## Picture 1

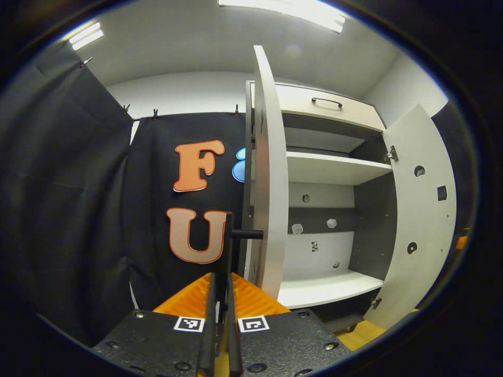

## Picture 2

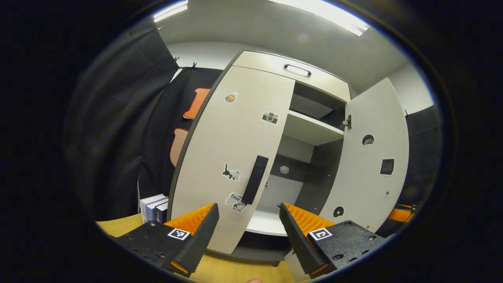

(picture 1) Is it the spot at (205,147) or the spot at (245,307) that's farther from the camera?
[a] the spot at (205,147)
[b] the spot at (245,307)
a
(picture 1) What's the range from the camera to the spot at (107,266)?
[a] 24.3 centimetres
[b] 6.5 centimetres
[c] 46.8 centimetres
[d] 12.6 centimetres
c
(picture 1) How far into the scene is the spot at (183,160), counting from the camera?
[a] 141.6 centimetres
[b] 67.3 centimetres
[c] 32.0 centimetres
b
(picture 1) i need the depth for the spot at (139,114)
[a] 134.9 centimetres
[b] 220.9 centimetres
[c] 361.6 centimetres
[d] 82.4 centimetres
d
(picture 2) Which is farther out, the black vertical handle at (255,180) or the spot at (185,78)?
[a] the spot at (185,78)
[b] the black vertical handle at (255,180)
a
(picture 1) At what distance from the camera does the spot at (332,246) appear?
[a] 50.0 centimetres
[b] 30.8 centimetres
a
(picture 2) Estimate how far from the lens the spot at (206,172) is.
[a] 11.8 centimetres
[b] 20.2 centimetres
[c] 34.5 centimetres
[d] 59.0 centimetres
c
